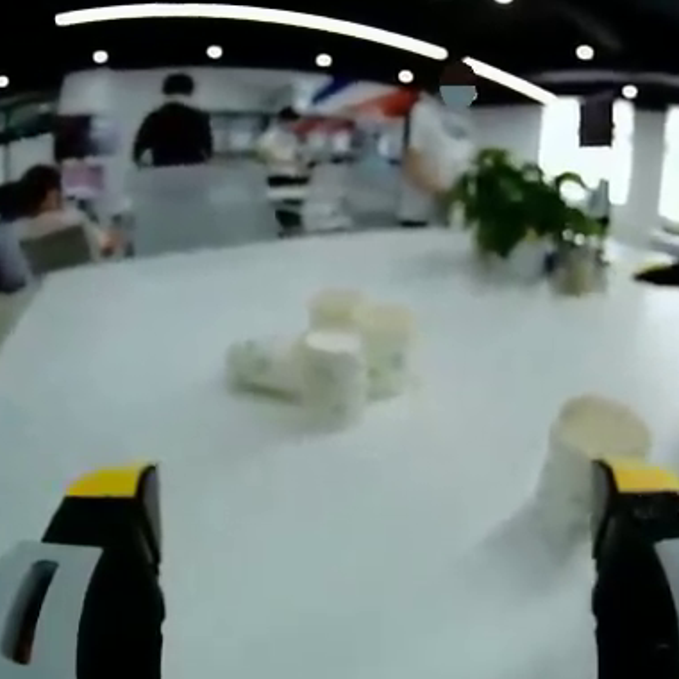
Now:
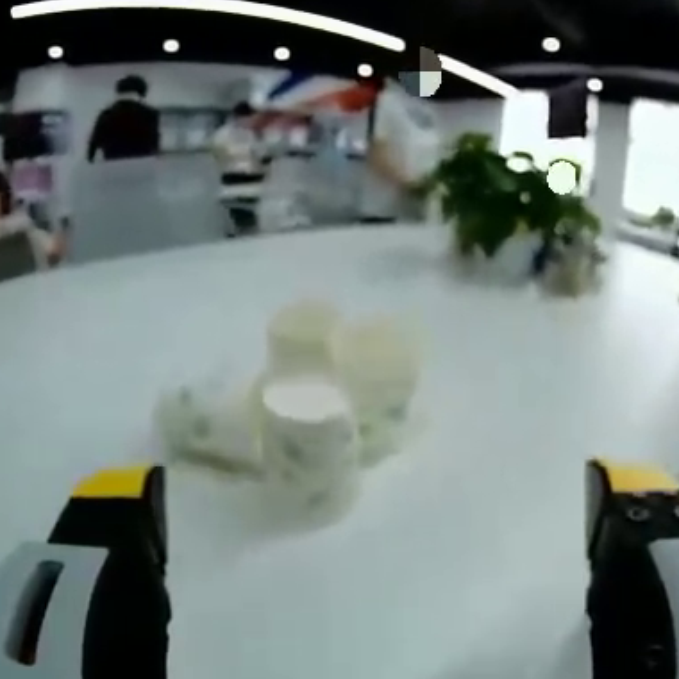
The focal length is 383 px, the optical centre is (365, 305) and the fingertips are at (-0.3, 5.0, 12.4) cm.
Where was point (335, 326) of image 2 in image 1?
[359, 302]
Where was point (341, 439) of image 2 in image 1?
[355, 366]
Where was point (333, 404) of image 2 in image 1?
[351, 344]
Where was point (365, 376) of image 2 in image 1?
[375, 331]
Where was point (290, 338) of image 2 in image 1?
[325, 308]
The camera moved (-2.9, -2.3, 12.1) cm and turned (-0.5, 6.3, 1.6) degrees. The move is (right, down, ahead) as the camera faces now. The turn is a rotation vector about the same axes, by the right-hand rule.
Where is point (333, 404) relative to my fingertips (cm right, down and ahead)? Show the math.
Match in image 1: (351, 344)
Lens distortion: small
Without the rotation = (351, 344) rotated by (0.5, -6.3, -1.6) degrees = (310, 342)
Shift in y = 342 - 404 = -62 px
Pixels from centre = 342 - 305 = 37 px
Depth = (focal length * move down - pixels from centre * move ahead) / shift = (383 * (-2.3) - 37 * 12.1) / (-62) = (-880.9 - 447.7) / (-62) = -1328.6 / (-62) = 21.4 cm
Right of the camera ≈ -1.9 cm
Down from the camera ≈ 5.7 cm
From the fingertips = (right, down, depth) - fingertips = (-1.9, 5.7, 21.4) - (-0.3, 5.0, 12.4) = (-1.6, 0.7, 9.0) cm
Between the fingers? no
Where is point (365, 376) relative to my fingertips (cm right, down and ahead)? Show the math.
Match in image 1: (375, 331)
Lens distortion: small
Without the rotation = (375, 331) rotated by (0.5, -6.3, -1.6) degrees = (333, 328)
Shift in y = 328 - 376 = -48 px
Pixels from centre = 328 - 305 = 23 px
Depth = (focal length * move down - pixels from centre * move ahead) / shift = (383 * (-2.3) - 23 * 12.1) / (-48) = (-880.9 - 278.3) / (-48) = -1159.2 / (-48) = 24.2 cm
Right of the camera = (x - centre x) * depth / focal length = (365 - 365) * 24.2 / 383 = 0.0 cm
Down from the camera = (y - centre y) * depth / focal length = (376 - 305) * 24.2 / 383 = 4.5 cm
From the fingertips = (right, down, depth) - fingertips = (0.0, 4.5, 24.2) - (-0.3, 5.0, 12.4) = (0.3, -0.5, 11.8) cm
Between the fingers? no
